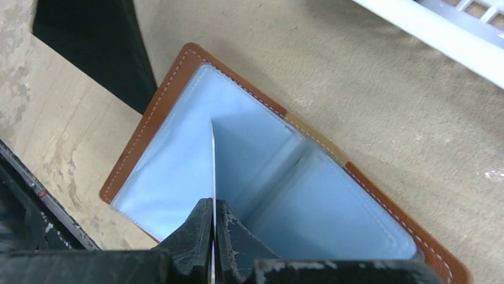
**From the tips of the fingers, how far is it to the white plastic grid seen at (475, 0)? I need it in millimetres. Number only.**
133

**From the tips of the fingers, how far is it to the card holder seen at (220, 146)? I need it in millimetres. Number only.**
30

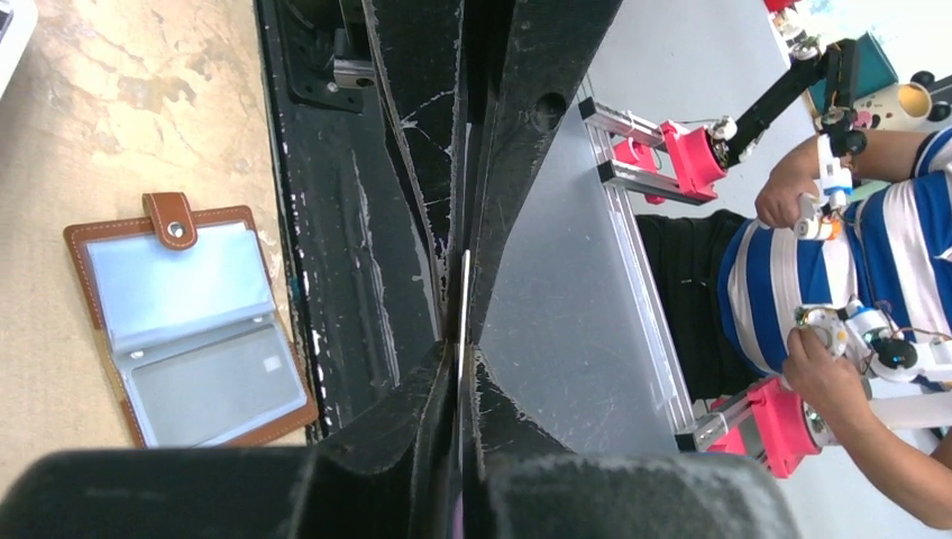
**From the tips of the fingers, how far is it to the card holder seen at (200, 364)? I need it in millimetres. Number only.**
219

